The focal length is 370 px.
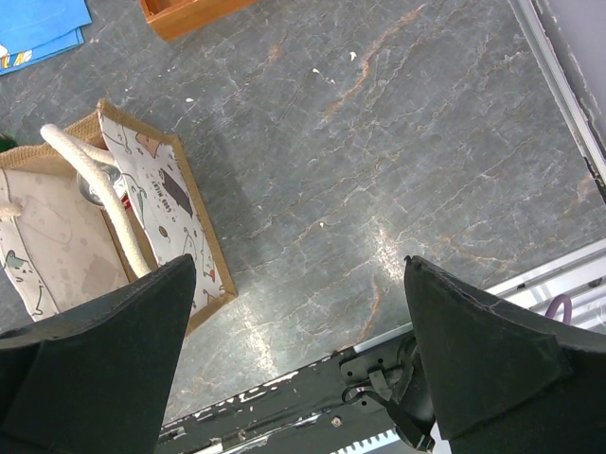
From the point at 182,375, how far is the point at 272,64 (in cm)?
41.0

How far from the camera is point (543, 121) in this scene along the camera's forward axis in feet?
1.383

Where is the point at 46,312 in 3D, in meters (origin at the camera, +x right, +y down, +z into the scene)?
(-0.239, 0.079, 0.341)

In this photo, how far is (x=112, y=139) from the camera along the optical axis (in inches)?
12.47

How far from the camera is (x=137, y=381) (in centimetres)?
9.8

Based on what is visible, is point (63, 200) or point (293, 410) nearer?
point (63, 200)

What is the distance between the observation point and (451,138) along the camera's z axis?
43.2cm

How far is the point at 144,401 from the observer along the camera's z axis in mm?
102

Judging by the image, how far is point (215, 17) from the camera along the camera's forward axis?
449mm

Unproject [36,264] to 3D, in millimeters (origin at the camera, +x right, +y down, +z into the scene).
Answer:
(-255, 35, 351)

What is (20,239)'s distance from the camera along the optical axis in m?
0.344

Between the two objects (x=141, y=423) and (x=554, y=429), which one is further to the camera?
(x=141, y=423)

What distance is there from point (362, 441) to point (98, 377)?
0.456 metres

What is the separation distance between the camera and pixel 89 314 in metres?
0.088

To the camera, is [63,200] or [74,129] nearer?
[74,129]

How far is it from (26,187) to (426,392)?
0.427 meters

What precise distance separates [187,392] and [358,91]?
1.432 ft

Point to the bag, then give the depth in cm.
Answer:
(161, 202), 36.0 cm
